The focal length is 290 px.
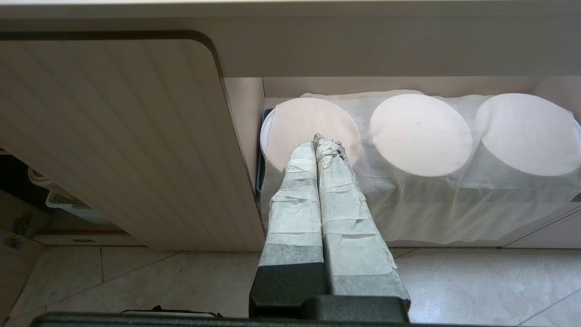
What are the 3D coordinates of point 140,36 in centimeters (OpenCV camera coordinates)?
(-15.9, -13.6, 30.2)

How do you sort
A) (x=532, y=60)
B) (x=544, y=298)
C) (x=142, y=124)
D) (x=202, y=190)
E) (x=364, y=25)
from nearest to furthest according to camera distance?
(x=364, y=25)
(x=532, y=60)
(x=142, y=124)
(x=202, y=190)
(x=544, y=298)

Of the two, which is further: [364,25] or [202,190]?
[202,190]

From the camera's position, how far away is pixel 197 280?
100.0 centimetres

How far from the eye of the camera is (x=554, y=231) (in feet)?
2.94

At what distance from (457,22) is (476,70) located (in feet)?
0.31

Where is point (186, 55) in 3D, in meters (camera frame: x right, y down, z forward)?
(-0.116, -0.122, 0.319)

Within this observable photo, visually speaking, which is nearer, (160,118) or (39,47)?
(39,47)

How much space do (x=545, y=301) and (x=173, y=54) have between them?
50.34 inches

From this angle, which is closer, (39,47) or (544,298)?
(39,47)

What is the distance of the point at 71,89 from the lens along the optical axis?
1.181 feet

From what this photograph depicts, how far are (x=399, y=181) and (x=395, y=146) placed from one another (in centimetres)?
8.7

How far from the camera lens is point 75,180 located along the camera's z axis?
1.884 feet

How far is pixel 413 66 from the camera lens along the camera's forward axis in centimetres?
34.6

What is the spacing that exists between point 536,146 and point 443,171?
25.8cm

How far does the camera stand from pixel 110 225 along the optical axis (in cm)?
103.0

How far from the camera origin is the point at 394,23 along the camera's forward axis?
288 mm

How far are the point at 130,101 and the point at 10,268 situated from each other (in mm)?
953

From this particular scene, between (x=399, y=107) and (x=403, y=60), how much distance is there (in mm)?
437

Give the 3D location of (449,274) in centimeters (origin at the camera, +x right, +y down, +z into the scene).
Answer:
(54.3, 37.4, 98.9)

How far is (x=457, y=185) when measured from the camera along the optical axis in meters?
0.66

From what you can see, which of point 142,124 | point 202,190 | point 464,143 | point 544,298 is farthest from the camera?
point 544,298

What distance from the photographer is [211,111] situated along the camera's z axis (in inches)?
15.67
